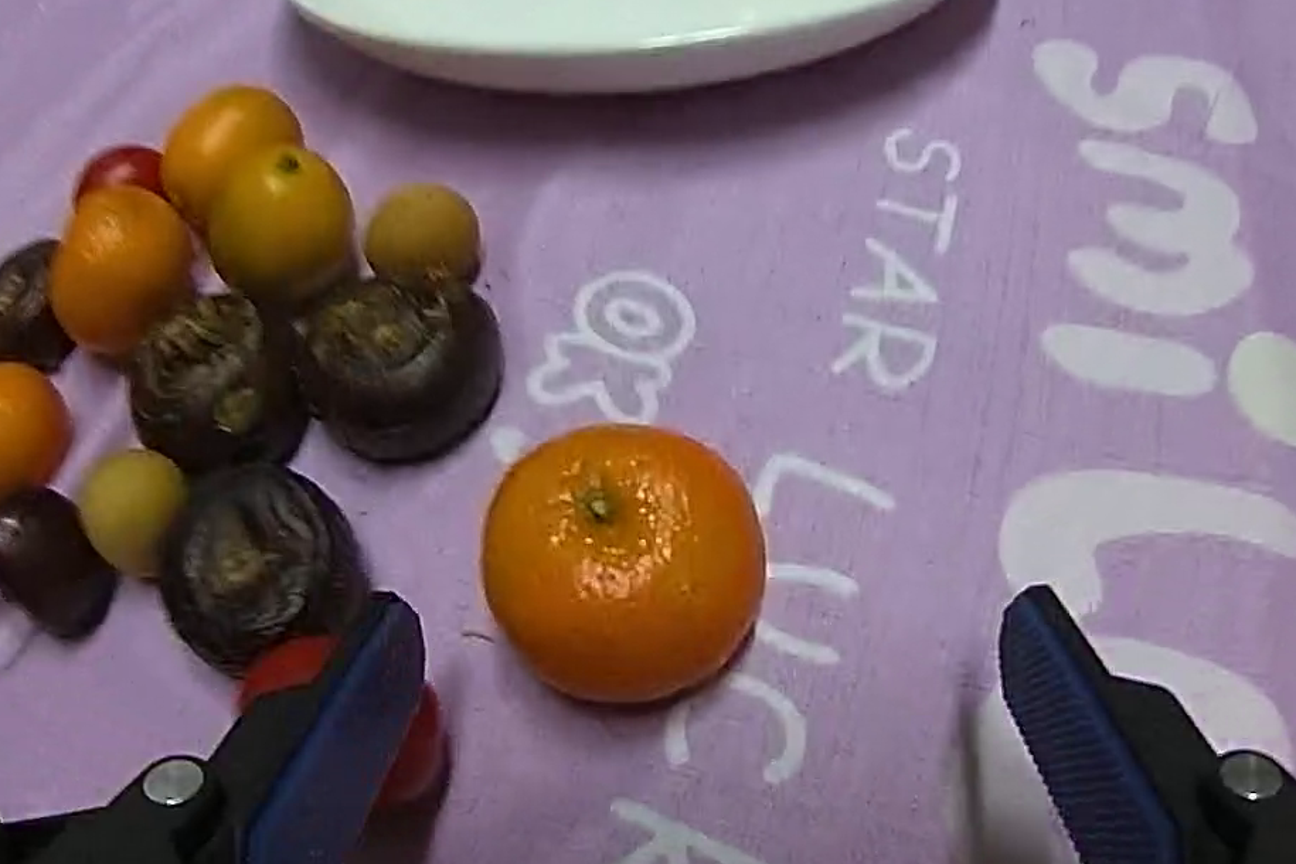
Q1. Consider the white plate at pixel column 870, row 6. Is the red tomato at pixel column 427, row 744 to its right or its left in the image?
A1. left

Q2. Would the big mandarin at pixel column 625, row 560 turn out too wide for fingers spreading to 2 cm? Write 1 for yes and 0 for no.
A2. 1

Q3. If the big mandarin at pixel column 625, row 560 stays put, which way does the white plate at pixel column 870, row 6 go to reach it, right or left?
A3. left

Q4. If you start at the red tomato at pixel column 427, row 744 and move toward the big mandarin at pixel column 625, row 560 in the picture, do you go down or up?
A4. up

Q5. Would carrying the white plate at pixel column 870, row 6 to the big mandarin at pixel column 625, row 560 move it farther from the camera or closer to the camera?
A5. closer

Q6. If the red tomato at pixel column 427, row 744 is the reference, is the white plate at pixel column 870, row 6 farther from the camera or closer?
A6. farther

